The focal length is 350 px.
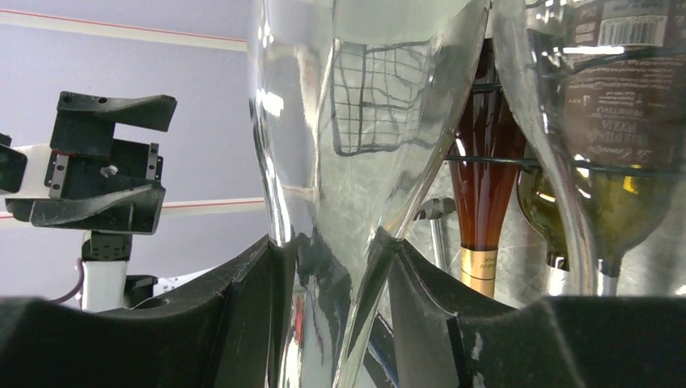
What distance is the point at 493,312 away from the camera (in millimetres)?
70

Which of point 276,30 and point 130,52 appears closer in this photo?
point 276,30

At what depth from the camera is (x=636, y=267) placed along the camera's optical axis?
0.225m

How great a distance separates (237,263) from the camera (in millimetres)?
102

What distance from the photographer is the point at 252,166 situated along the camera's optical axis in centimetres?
92.5

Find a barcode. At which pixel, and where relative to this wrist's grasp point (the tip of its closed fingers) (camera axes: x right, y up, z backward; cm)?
(631,31), offset (13.2, 9.1, -0.6)

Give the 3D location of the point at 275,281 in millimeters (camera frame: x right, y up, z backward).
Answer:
(-25, -31, -120)

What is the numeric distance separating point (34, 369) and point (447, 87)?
10.5cm

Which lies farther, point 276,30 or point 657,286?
point 657,286

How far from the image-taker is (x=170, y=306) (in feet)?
0.220

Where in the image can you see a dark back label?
(623,89)

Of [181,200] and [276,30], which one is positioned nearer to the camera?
[276,30]

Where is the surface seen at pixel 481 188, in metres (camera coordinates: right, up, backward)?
(0.102, 0.003, -0.271)

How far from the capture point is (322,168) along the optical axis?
4.30 inches

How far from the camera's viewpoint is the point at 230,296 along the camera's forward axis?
0.080 metres

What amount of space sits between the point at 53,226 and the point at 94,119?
117 millimetres

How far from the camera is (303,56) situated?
9.9 cm

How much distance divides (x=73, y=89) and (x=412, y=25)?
2.881ft
